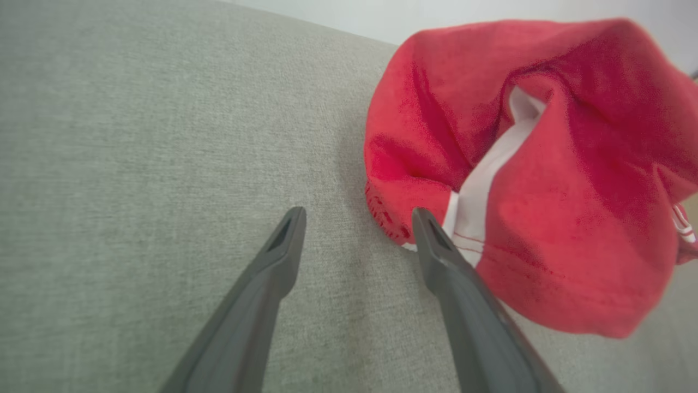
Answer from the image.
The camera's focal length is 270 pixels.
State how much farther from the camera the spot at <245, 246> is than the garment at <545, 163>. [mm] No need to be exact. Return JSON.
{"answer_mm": 24}
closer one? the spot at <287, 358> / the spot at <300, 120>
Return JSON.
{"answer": "spot at <287, 358>"}
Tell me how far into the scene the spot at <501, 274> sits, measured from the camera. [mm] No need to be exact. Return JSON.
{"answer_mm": 99}
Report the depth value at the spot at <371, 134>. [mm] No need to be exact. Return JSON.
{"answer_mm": 128}
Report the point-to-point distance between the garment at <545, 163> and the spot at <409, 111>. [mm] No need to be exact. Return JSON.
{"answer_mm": 63}
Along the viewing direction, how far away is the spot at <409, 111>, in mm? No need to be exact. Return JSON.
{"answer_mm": 129}
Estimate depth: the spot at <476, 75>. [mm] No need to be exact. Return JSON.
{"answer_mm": 109}
